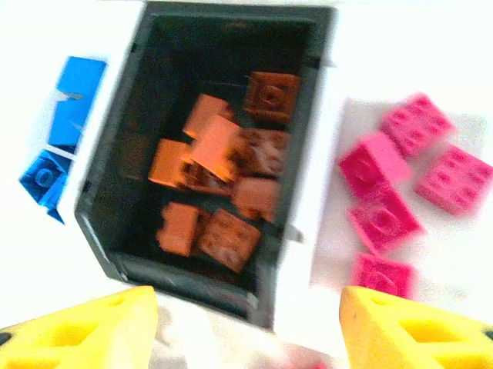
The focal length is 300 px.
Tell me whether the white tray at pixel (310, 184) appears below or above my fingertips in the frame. above
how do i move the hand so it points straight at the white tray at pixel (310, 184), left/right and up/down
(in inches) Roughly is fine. 1 to the right; 0 up
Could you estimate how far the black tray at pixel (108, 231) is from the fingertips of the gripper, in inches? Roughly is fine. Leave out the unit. 5
